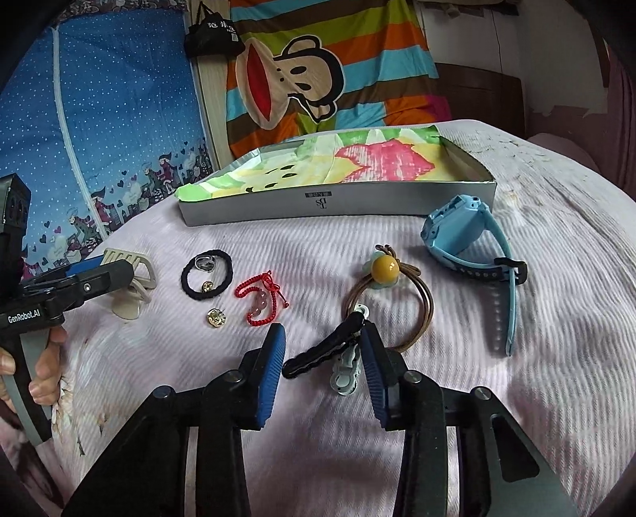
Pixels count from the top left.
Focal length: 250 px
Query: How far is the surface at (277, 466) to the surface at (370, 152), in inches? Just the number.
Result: 15.9
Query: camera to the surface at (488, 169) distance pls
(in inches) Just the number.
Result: 10.0
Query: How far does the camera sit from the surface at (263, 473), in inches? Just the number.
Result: 3.4
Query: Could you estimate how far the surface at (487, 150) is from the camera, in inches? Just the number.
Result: 11.6
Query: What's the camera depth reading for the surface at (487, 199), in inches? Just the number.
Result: 6.8
